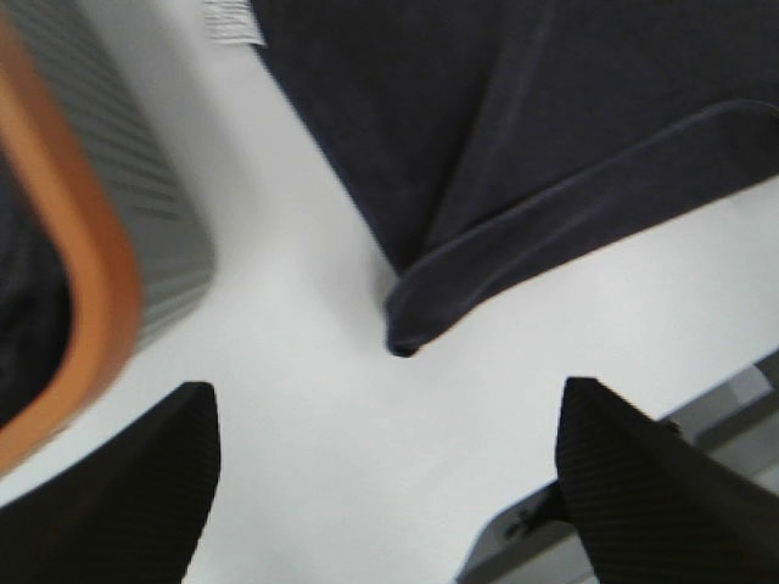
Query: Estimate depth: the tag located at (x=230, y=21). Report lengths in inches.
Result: 13.9
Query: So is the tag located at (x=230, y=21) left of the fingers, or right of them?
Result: left
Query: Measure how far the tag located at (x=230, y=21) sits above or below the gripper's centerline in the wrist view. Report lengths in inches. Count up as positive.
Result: 3.2
